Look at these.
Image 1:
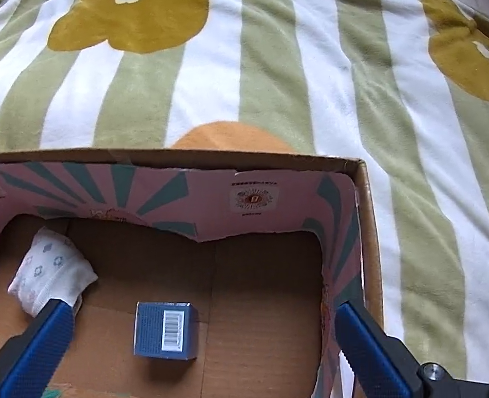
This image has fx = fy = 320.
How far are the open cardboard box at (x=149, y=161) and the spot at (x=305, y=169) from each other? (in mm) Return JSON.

{"estimate_mm": 86}

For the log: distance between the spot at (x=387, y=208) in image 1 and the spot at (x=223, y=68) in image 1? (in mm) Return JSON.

{"estimate_mm": 199}

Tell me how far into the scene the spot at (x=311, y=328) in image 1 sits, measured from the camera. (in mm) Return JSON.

{"estimate_mm": 215}

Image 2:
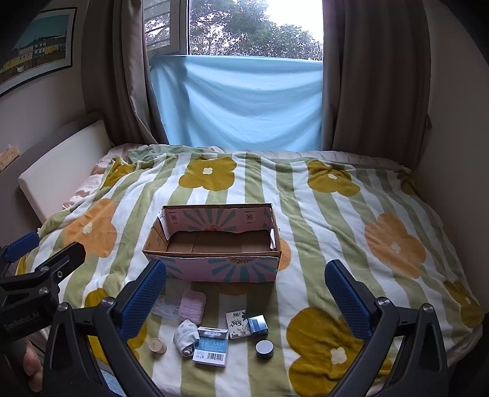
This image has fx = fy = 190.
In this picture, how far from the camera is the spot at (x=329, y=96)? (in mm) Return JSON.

{"estimate_mm": 903}

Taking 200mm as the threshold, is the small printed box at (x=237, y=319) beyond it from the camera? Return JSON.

{"estimate": true}

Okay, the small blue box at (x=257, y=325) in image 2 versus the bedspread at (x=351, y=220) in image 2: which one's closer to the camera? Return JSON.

{"estimate": "small blue box"}

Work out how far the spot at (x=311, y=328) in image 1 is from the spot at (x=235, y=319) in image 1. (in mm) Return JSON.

{"estimate_mm": 56}

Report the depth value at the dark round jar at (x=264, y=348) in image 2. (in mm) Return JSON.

{"estimate_mm": 277}

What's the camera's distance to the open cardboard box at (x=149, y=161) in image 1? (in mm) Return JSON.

{"estimate_mm": 168}

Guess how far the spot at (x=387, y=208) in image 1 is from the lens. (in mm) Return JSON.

{"estimate_mm": 250}

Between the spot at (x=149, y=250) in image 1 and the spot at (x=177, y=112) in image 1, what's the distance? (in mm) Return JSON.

{"estimate_mm": 117}

